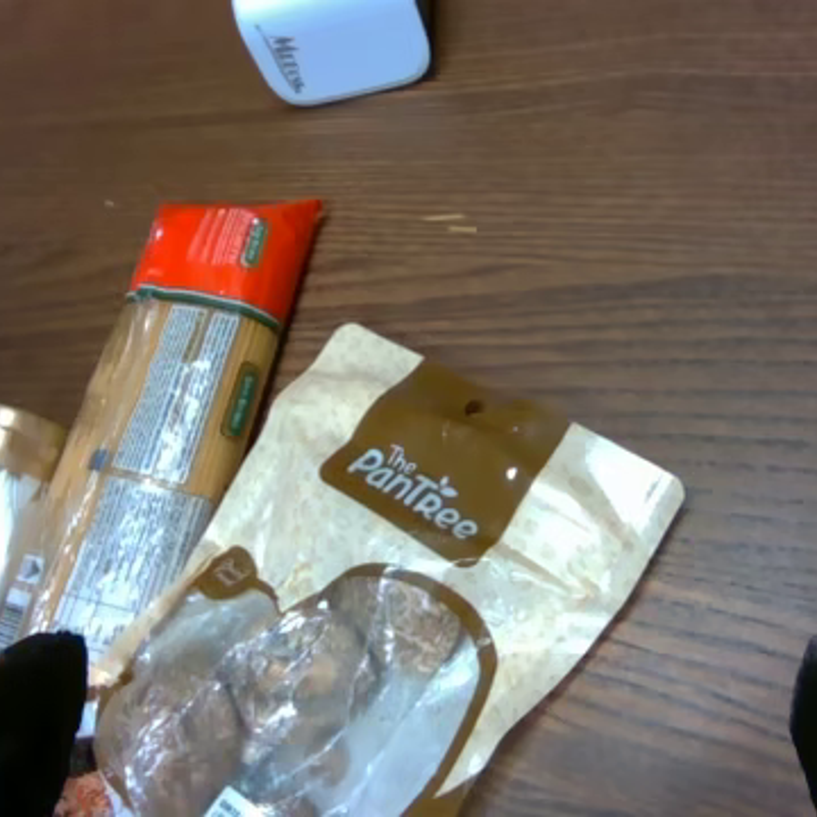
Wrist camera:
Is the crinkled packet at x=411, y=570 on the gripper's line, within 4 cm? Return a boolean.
False
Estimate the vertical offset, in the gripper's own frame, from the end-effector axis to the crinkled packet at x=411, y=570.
Down: 8.0 cm
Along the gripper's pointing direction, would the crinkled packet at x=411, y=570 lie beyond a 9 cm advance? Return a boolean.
True
